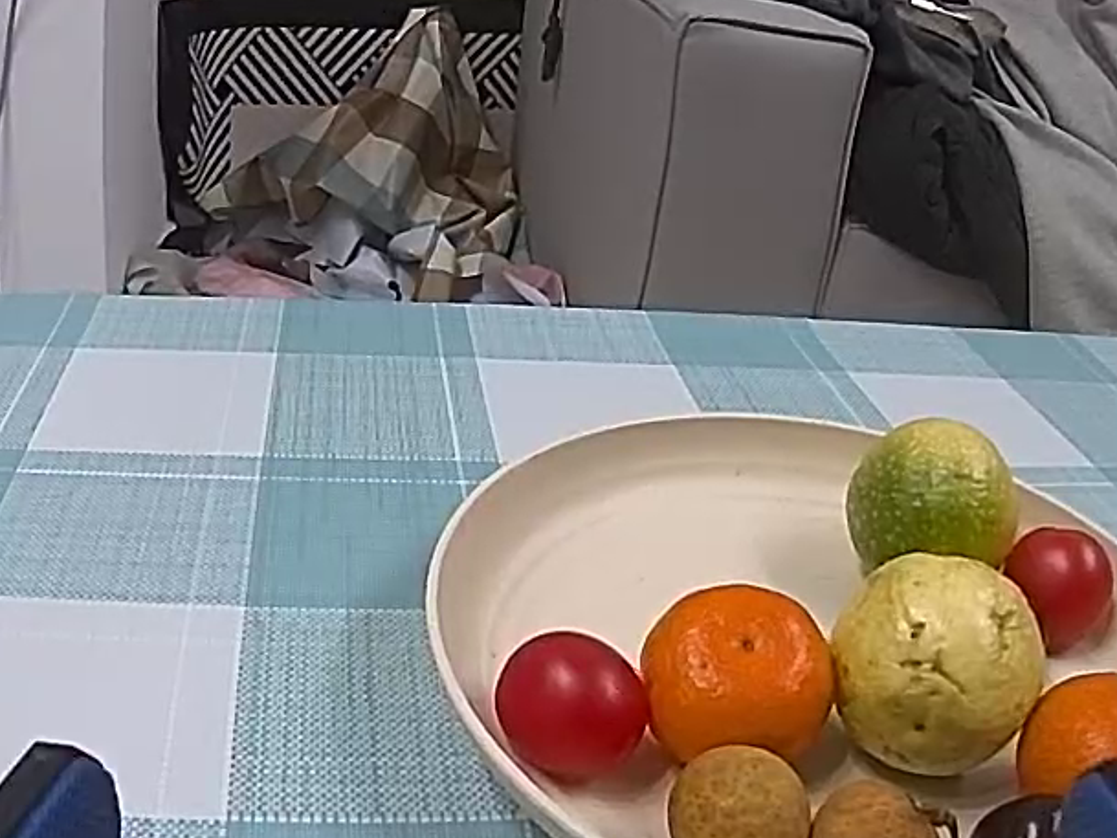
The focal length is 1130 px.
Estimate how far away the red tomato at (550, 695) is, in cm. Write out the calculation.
True size ~ 3.1 cm
Edge pixels: (502, 671), (639, 740)
Apparent size = sqrt((639 - 502)**2 + (740 - 671)**2) = 153 px
Distance = focal length * true size / apparent size = 1130 * 3.1 / 153 = 22.9 cm
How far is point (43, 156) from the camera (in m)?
1.046
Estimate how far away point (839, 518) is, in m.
0.332
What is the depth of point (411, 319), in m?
0.445
